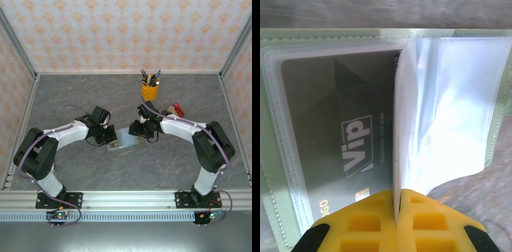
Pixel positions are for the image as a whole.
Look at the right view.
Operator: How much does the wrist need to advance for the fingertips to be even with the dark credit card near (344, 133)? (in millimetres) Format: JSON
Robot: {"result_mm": 13}
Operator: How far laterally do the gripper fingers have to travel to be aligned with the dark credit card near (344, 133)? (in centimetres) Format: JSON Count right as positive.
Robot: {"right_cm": -2.3}
